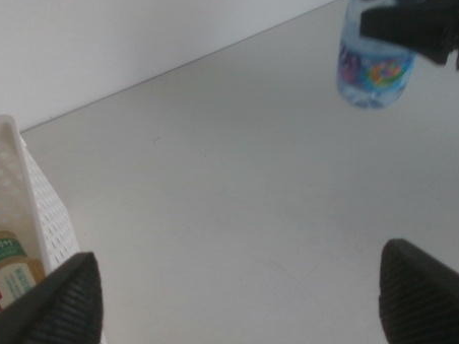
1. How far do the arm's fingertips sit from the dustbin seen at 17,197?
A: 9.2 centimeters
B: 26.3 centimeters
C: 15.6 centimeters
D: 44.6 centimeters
D: 44.6 centimeters
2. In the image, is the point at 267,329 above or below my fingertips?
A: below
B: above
A: below
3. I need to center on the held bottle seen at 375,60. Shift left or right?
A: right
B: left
A: right
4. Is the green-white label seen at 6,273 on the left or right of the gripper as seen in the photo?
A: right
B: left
B: left
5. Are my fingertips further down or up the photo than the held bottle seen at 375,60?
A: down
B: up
A: down
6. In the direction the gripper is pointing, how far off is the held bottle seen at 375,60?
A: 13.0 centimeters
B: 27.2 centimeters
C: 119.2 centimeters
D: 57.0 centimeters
B: 27.2 centimeters
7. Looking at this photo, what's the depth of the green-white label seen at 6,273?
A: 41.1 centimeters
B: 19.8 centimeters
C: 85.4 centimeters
A: 41.1 centimeters
